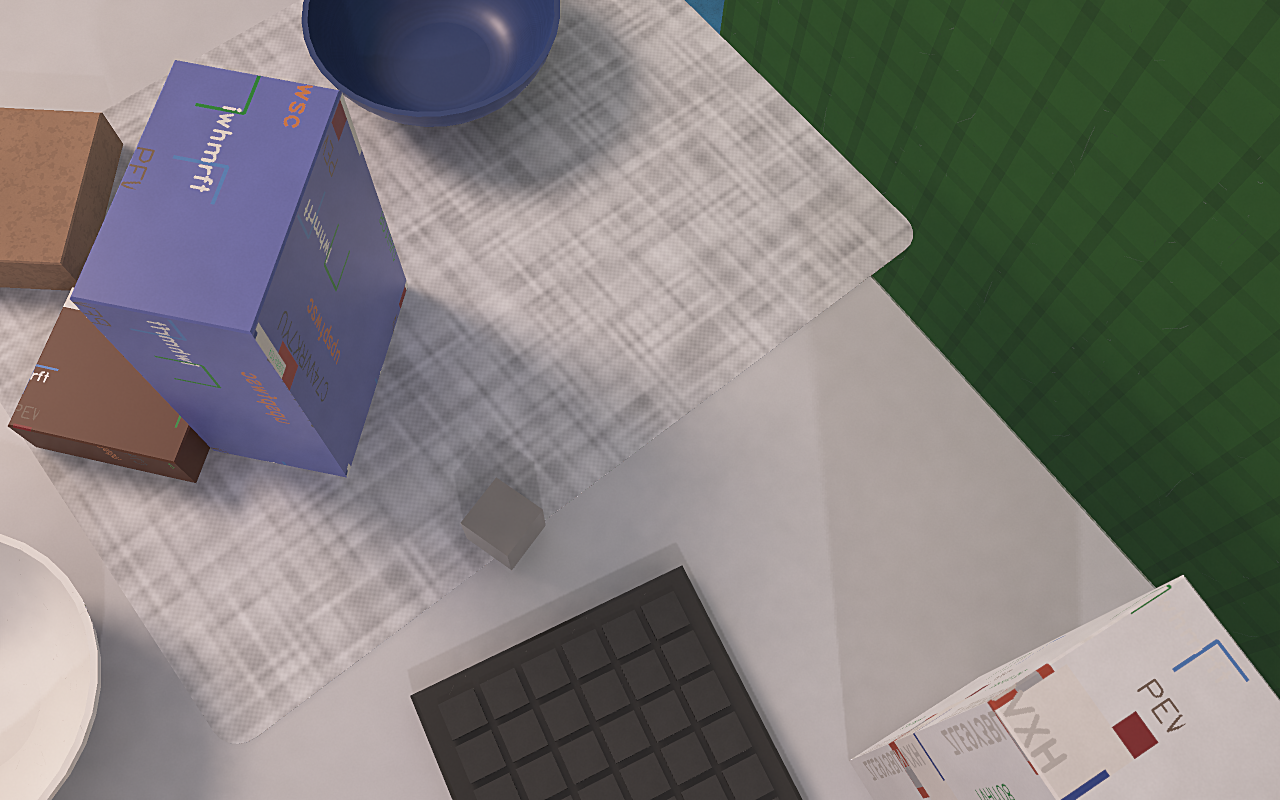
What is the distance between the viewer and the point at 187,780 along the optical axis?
0.479 metres

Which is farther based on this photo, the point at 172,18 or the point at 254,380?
the point at 172,18

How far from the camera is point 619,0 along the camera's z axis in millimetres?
641

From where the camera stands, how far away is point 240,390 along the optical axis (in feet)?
1.457

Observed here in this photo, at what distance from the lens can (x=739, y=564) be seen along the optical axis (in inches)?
20.51

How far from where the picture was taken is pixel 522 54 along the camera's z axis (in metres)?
0.610

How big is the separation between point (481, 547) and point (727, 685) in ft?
0.414

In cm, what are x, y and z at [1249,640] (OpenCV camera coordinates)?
(54.5, 21.5, 101.6)

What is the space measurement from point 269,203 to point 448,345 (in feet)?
0.534

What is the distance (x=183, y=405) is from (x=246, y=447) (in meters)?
0.046

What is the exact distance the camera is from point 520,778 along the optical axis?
467 mm

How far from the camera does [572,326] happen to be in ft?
1.849

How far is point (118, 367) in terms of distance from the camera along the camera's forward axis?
20.36 inches

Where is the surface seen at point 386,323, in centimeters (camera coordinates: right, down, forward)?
(-12.1, -3.7, 54.4)

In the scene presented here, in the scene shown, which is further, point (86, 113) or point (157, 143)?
point (86, 113)

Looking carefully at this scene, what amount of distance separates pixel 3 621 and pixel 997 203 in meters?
0.791

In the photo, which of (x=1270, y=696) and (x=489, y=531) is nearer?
(x=1270, y=696)

